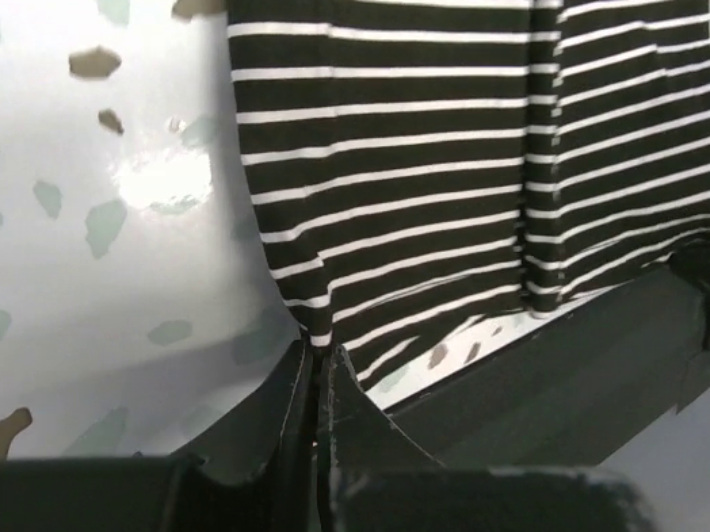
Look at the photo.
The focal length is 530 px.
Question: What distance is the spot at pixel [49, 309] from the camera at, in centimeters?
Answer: 12.1

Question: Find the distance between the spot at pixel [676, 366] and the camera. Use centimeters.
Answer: 33.9

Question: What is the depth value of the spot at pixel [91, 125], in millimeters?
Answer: 116

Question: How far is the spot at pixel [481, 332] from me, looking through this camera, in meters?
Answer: 0.218

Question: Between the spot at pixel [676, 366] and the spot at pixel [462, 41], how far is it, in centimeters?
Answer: 28.2

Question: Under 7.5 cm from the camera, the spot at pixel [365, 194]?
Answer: Nope

